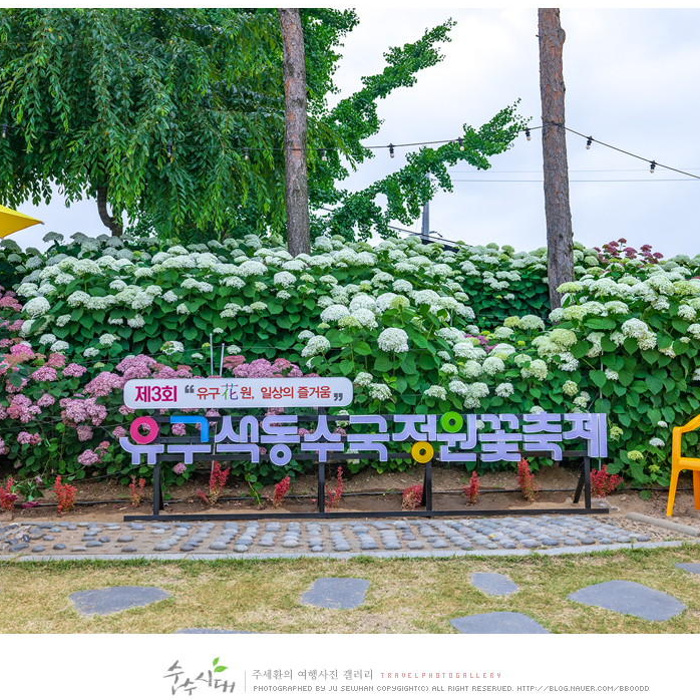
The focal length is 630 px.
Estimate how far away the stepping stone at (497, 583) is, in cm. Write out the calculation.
Edge pixels: (472, 584), (517, 585)
Real span ≈ 20.6 cm
Span in the image = sqrt((517 - 472)^2 + (585 - 584)^2) = 45 px
Distance = focal length * real span / span in the image = 630 * 20.6 / 45 = 288.4 cm
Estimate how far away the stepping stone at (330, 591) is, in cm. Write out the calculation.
Edge pixels: (302, 594), (365, 595)
Real span ≈ 27.3 cm
Span in the image = sqrt((365 - 302)^2 + (595 - 594)^2) = 63 px
Distance = focal length * real span / span in the image = 630 * 27.3 / 63 = 273.0 cm
